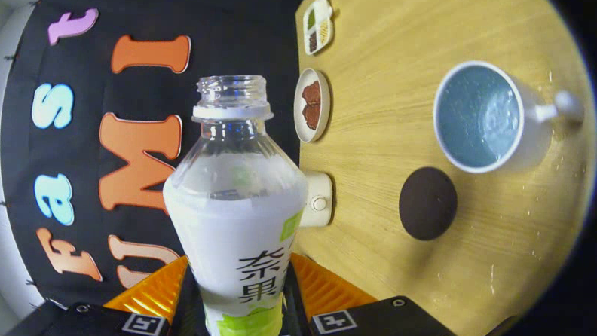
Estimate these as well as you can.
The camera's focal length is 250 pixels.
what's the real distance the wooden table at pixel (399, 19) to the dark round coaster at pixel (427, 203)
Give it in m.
roughly 0.279m

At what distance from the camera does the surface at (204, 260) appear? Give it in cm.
roughly 9.2cm

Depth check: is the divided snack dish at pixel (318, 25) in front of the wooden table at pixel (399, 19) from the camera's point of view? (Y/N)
N

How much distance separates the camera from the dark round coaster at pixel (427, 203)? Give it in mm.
roughly 265mm

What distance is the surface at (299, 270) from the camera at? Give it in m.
roughly 0.126m

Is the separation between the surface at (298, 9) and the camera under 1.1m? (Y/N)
Y

